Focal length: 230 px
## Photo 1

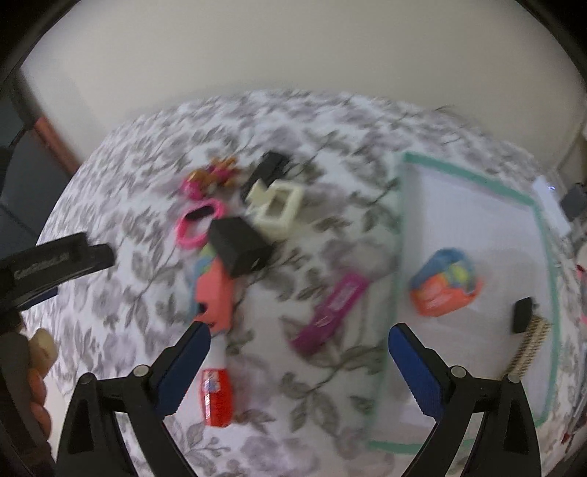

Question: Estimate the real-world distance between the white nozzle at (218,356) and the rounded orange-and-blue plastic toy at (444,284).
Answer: ~0.191 metres

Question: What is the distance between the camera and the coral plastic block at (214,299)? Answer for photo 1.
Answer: ~0.182 metres

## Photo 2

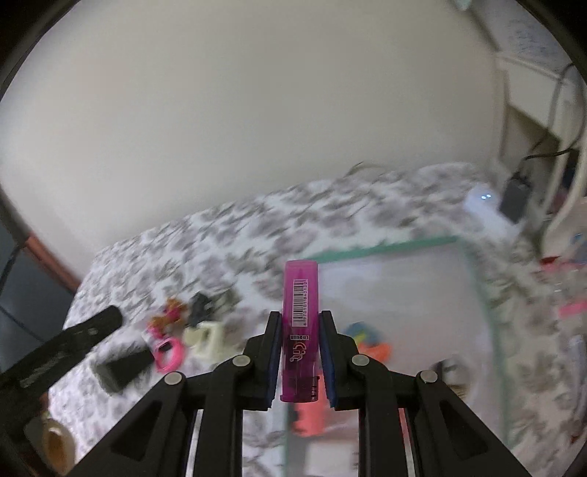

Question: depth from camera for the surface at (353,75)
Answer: ~0.301 metres

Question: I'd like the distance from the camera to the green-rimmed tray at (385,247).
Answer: ~0.280 metres

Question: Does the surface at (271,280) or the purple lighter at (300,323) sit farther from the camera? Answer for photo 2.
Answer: the surface at (271,280)

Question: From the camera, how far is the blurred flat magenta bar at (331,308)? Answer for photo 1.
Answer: ~0.180 metres

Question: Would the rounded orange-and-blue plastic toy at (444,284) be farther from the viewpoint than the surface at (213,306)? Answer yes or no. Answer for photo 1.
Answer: no

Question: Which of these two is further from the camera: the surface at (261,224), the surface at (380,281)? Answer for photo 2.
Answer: the surface at (261,224)

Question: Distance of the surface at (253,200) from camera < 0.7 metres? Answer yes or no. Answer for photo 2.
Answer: yes

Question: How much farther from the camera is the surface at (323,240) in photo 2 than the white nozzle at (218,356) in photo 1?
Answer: 0.164 metres

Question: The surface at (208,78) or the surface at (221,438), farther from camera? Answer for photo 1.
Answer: the surface at (208,78)

